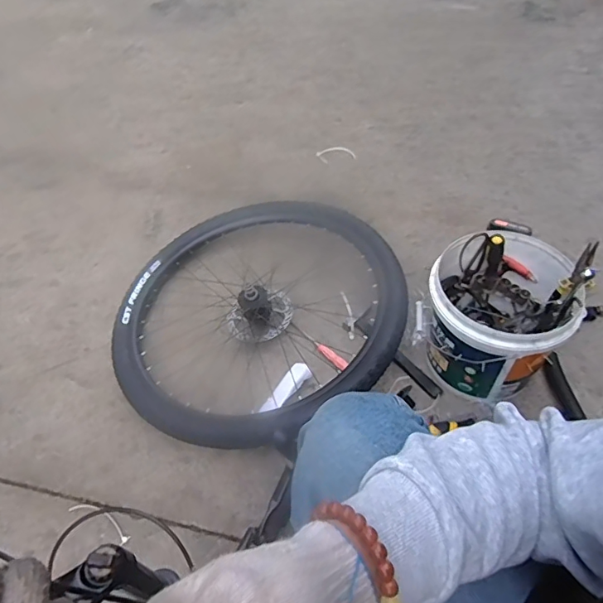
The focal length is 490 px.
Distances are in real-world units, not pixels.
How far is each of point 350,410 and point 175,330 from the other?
2.484ft

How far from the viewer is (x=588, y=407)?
3.306ft

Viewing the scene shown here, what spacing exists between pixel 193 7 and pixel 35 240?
1.654 m

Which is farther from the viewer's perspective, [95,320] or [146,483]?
[95,320]

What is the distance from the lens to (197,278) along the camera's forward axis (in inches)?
48.59

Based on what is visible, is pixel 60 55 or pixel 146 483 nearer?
pixel 146 483

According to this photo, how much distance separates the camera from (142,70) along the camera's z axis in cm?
205.3

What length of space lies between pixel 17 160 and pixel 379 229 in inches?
48.38

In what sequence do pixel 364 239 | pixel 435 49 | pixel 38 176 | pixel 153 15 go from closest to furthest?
1. pixel 364 239
2. pixel 38 176
3. pixel 435 49
4. pixel 153 15

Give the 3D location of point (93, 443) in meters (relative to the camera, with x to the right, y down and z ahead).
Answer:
(-0.431, 0.294, 1.021)

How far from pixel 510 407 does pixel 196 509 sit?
2.322 ft

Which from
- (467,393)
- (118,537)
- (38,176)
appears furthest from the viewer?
(38,176)

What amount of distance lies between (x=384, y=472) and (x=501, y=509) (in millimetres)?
84

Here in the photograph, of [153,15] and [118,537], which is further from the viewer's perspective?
[153,15]

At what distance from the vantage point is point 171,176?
157.6 cm

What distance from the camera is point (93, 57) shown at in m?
2.175

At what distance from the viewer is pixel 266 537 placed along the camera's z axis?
25.74 inches

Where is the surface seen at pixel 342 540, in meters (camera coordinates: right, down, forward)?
(0.022, 0.129, 0.266)

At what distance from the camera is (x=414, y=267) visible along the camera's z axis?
1.283 metres

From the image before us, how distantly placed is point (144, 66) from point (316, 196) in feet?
3.699

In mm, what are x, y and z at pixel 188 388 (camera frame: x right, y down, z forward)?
(-242, 185, 1054)

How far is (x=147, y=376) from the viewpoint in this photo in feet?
3.444

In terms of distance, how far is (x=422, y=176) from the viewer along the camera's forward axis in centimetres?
152.2
